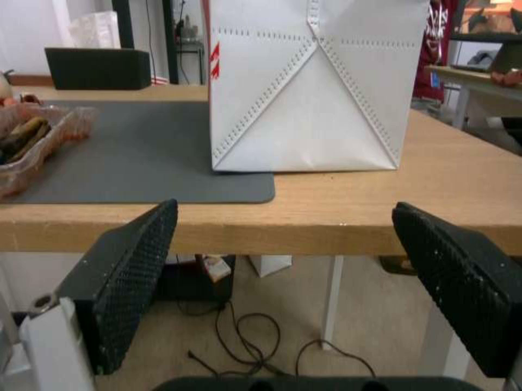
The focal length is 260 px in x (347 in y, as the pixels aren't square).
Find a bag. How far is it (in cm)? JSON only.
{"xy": [310, 83], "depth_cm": 24.5}
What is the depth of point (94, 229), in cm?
18.1
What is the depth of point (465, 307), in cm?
8.1
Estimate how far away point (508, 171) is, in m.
0.26
